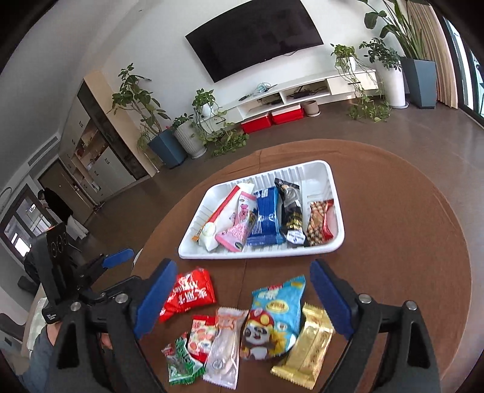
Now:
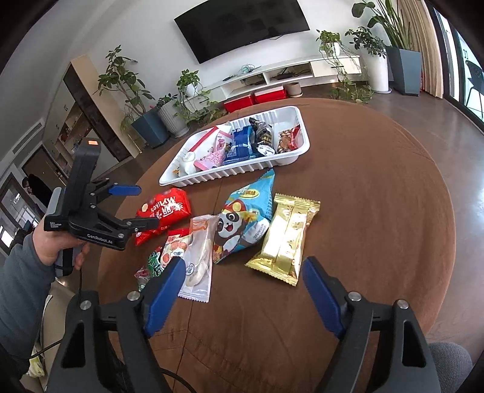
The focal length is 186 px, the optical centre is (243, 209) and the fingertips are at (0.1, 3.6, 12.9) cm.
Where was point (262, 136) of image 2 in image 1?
[291, 216]
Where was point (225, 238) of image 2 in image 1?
[252, 344]
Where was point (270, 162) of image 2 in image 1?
[300, 256]
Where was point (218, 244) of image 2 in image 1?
[245, 345]
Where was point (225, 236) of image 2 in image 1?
[252, 343]
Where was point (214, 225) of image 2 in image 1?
[240, 324]
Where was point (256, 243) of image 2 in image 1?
[282, 354]
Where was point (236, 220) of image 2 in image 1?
[264, 333]
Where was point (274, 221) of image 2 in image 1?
[301, 336]
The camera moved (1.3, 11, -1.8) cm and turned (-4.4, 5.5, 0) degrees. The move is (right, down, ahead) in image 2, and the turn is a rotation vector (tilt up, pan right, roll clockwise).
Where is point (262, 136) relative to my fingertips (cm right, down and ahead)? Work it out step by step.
Match in image 1: (291, 216)
Lens distortion: too large to triangulate
Estimated depth ~ 28.6 cm
Right of the camera ~ 3.2 cm
Down from the camera ~ -12.1 cm
From the fingertips = (right, down, depth) - fingertips = (3.2, -12.1, 28.6) - (0.1, 3.6, 12.9) = (3.1, -15.7, 15.7) cm
Between the fingers? no
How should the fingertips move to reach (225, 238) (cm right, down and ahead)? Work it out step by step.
Match in image 1: (252, 344)
Lens distortion: too large to triangulate
Estimated depth ~ 20.3 cm
Right of the camera = (x - centre x) * depth / focal length = (225 - 243) * 20.3 / 186 = -2.0 cm
Down from the camera = (y - centre y) * depth / focal length = (238 - 209) * 20.3 / 186 = 3.2 cm
From the fingertips = (right, down, depth) - fingertips = (-2.0, 3.2, 20.3) - (0.1, 3.6, 12.9) = (-2.1, -0.4, 7.4) cm
Between the fingers? no
